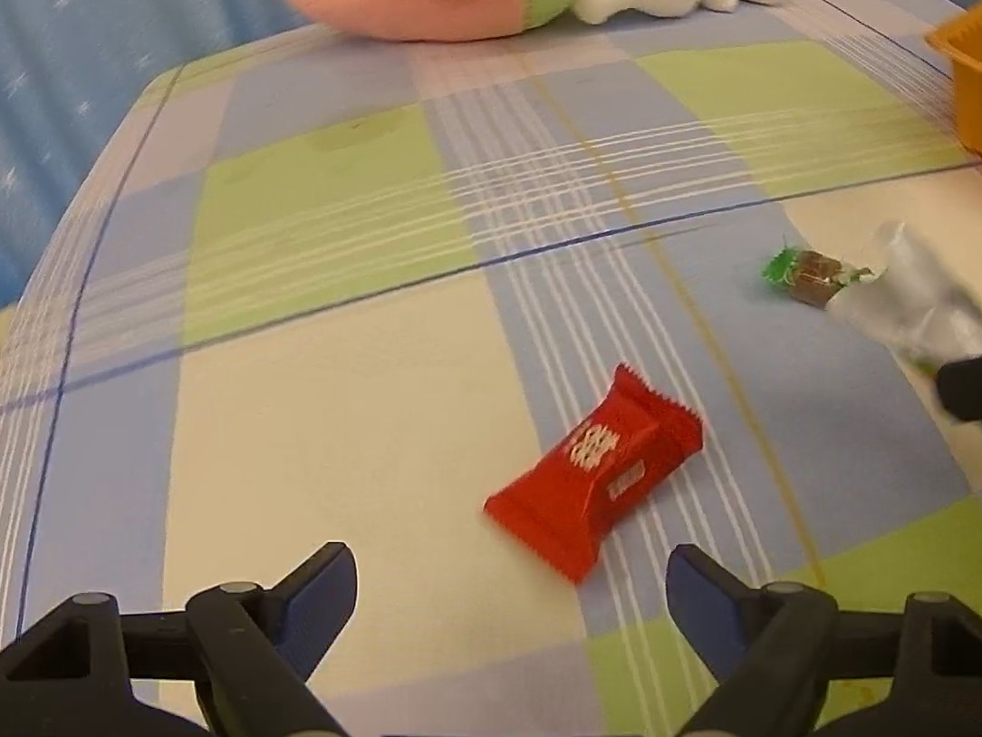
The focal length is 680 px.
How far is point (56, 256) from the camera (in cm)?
36.9
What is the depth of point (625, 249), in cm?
29.7
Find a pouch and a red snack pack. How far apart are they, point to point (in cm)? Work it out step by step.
Pouch: at (919, 315), depth ≈ 18.0 cm
Red snack pack: at (597, 470), depth ≈ 19.8 cm
Gap in the image plane ≈ 11.0 cm
Depth gap = 19.8 − 18.0 = 1.8 cm
Distance = √(gap in the image plane² + depth gap²) = √(11.0² + 1.8²) = 11.1 cm
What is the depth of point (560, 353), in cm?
26.3
